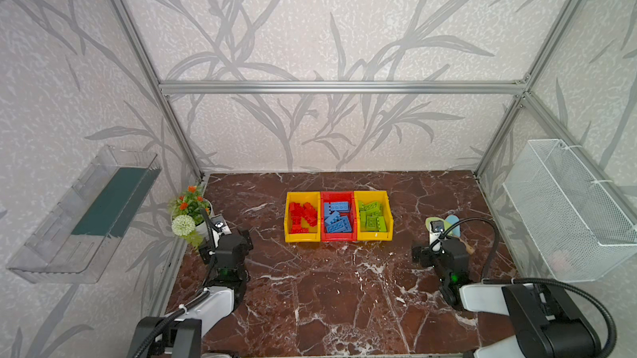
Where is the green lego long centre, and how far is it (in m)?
(368, 222), 1.044 m
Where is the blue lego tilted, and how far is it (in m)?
(336, 223), 1.036 m
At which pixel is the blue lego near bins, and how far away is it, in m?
(334, 206), 1.079 m
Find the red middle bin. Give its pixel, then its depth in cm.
(327, 197), 111.2 cm
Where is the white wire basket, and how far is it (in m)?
(585, 235), 0.626 m
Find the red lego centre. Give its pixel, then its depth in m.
(297, 212), 1.040 m
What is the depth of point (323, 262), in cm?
97.2
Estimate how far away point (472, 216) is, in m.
1.095
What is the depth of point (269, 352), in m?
0.801
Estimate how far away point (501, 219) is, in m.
1.136
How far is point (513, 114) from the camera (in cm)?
102.1
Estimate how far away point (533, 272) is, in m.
0.966
